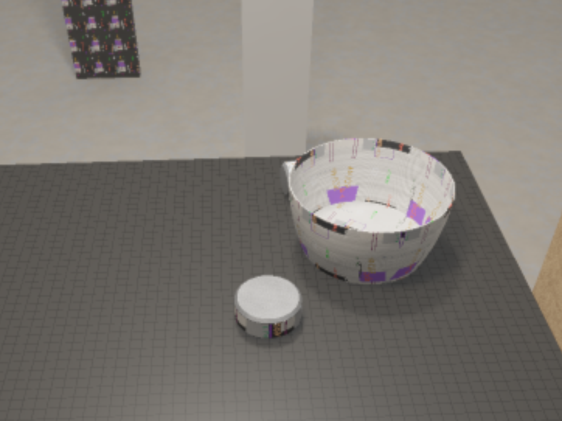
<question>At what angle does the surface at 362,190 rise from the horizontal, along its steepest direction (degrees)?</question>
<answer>73</answer>
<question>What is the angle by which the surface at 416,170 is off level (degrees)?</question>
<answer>83</answer>
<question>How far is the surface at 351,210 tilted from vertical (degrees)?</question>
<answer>89</answer>
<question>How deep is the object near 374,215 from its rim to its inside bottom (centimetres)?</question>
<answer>10</answer>
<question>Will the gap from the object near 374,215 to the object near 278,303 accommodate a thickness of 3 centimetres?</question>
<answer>yes</answer>
